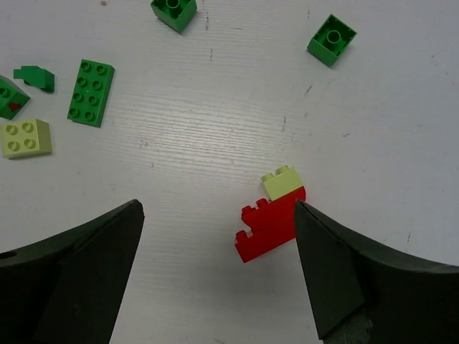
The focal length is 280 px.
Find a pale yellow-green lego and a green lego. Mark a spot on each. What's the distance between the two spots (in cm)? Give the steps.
Pale yellow-green lego: pixel (24, 137), depth ≈ 27.0 cm
Green lego: pixel (328, 43), depth ≈ 27.1 cm
Offset across the image ≈ 31.0 cm
Depth offset = 27.1 - 27.0 = 0.1 cm
Total distance = sqrt(offset across the image^2 + depth offset^2) = sqrt(31.0^2 + 0.1^2) = 31.0 cm
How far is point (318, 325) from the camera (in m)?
0.111
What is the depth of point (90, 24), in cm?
29.5
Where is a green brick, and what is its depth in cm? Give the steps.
Pixel: (176, 13)
Edge pixels: (156, 16), (193, 16)
Size in the image = 193 - 156 = 37 px
Physical size ≈ 3.7 cm
Depth = focal length * physical size / size in the image = 280 * 3.7 / 37 = 28.0 cm
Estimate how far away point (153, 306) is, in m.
0.283
